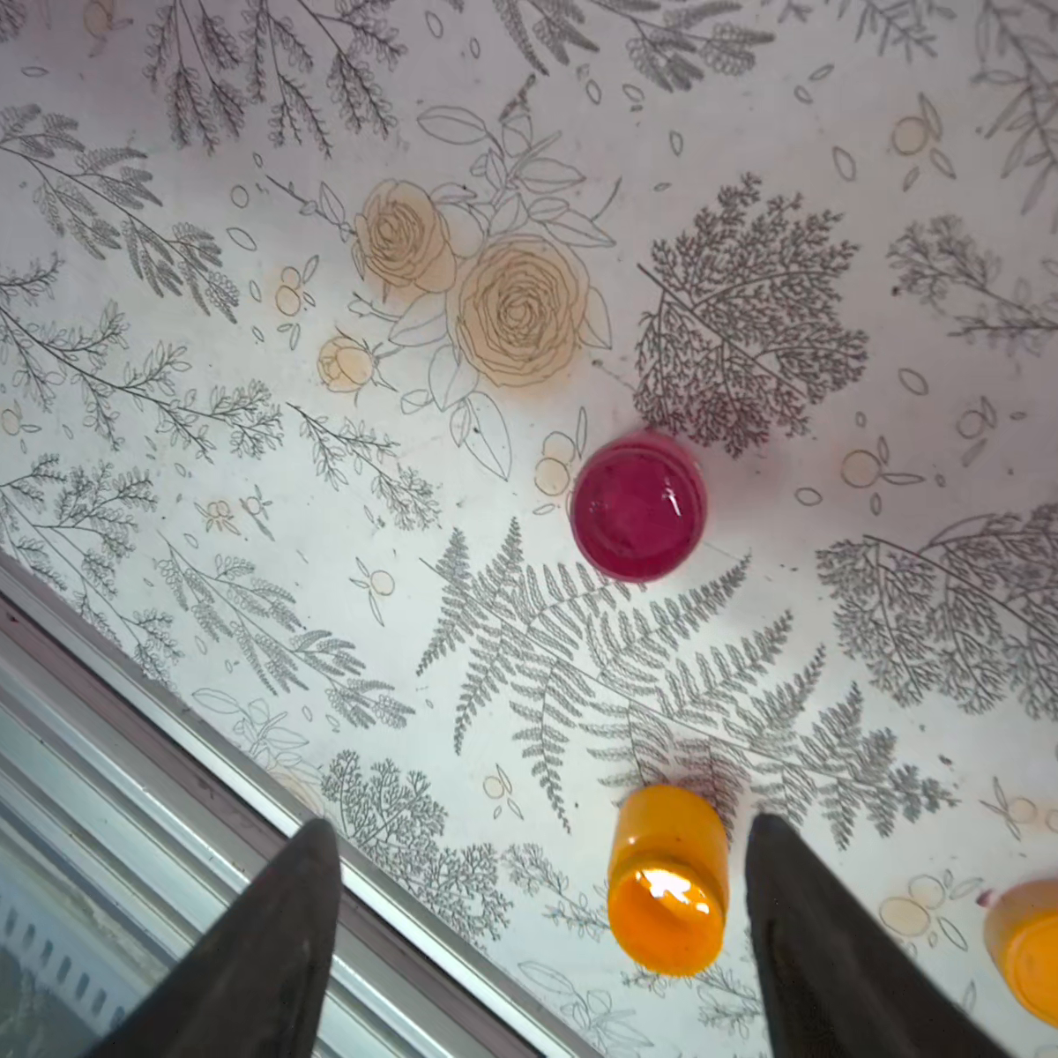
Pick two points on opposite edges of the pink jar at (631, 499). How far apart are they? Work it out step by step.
Actual span ≈ 3.1 cm
Edge pixels: (590, 458), (689, 557)
Apparent span = √((689 − 590)² + (557 − 458)²) = 140 px
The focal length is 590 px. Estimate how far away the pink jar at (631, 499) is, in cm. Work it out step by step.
Depth = focal length × actual span ÷ apparent span = 590 × 3.1 ÷ 140 = 13.1 cm
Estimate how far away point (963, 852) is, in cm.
16.5
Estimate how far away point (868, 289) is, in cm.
14.3
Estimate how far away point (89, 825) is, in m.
0.232
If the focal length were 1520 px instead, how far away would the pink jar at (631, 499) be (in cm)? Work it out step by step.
Depth = focal length × actual span ÷ apparent span = 1520 × 3.1 ÷ 140 = 33.7 cm
